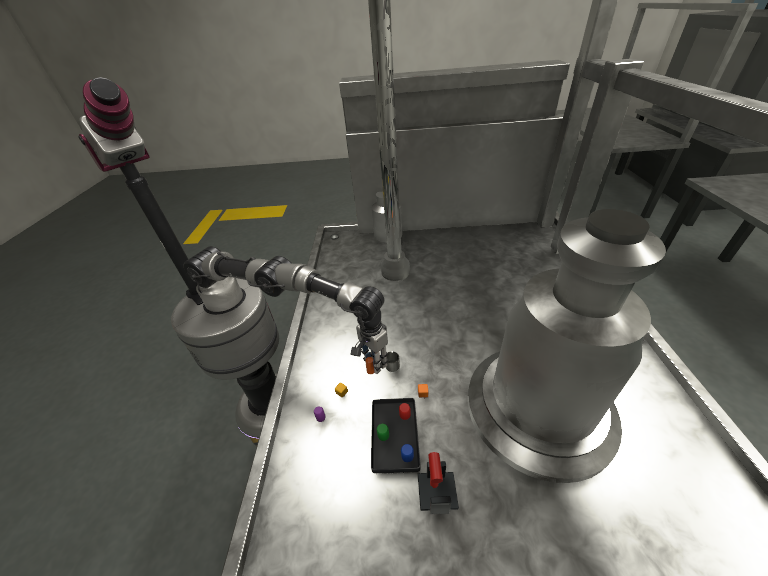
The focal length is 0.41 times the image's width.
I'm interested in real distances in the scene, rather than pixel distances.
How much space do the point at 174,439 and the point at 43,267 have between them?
309.1 cm

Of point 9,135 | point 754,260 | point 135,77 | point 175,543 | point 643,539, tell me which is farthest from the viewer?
point 135,77

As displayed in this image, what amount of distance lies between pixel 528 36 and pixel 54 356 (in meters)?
6.258

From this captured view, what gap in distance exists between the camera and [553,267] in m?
1.602

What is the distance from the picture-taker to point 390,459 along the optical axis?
0.982 m

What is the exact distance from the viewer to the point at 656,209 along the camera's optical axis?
364.3cm

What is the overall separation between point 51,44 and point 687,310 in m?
7.846

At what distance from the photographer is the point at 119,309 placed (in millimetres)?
2995

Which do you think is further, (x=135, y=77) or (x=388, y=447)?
(x=135, y=77)

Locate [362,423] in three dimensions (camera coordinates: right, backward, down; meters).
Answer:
(-0.069, -1.075, 0.433)

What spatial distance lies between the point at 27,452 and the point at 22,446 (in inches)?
2.95

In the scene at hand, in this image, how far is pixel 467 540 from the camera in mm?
826

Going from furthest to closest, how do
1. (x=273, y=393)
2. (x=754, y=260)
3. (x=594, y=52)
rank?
(x=754, y=260), (x=594, y=52), (x=273, y=393)

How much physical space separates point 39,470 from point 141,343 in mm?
946

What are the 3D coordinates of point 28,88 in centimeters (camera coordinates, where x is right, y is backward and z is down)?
(-474.3, -449.3, -266.2)

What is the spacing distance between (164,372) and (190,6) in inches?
184.29

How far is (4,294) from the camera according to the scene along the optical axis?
329.2cm

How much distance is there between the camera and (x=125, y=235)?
4.039 metres

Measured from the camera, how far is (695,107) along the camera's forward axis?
0.892 metres

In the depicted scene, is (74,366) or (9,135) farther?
(9,135)

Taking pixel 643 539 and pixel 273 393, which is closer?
pixel 643 539

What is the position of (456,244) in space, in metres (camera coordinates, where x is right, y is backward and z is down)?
(0.389, -1.807, -0.233)

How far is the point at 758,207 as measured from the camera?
213.3 cm
